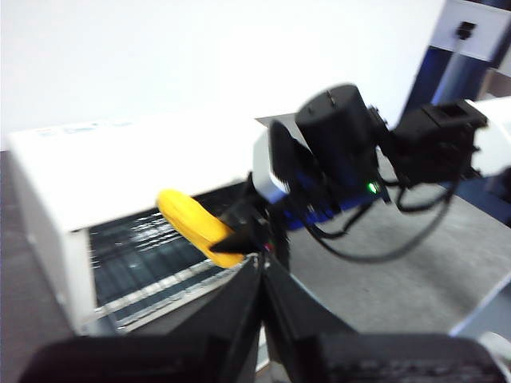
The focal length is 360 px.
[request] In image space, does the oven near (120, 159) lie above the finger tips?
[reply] yes
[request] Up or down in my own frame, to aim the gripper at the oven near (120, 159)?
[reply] down
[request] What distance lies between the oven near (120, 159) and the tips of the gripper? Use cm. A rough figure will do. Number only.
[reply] 38
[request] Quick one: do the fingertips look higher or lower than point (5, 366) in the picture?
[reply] higher
